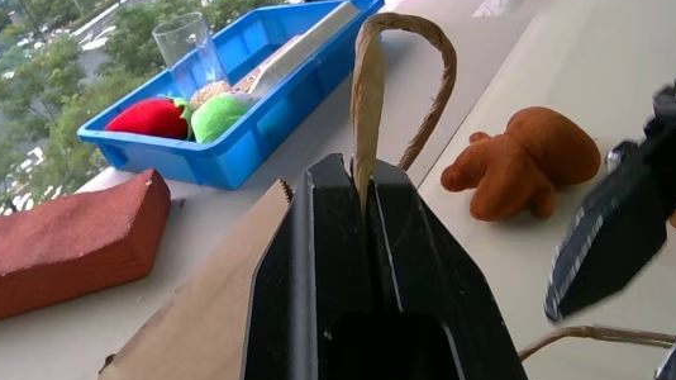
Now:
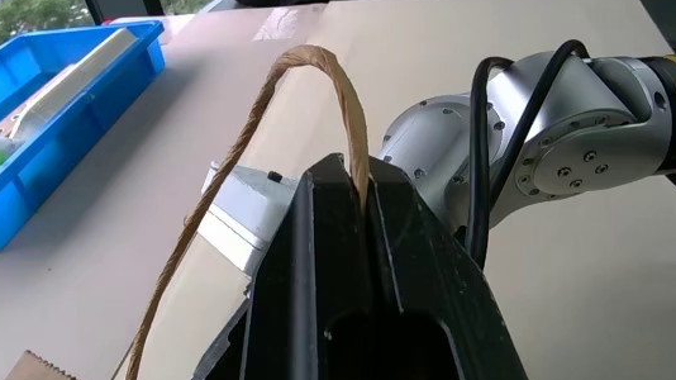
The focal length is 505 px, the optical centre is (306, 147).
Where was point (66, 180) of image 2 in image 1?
[292, 136]
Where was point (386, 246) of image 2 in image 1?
on the gripper
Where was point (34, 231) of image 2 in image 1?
[266, 176]
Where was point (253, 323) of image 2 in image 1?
on the gripper
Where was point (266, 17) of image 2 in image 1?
out of view
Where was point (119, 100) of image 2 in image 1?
[340, 68]
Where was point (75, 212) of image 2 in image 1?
[301, 163]
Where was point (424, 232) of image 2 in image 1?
on the gripper
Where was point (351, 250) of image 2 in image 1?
on the gripper
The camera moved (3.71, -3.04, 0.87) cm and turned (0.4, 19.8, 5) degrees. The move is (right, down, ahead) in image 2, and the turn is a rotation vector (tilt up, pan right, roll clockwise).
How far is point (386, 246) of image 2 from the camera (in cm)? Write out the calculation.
Match in image 1: it moves with the camera, so can't triangulate
Estimated depth ≈ 6.7 cm
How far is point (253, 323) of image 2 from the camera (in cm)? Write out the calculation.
Match in image 1: it moves with the camera, so can't triangulate
Estimated depth ≈ 6.4 cm
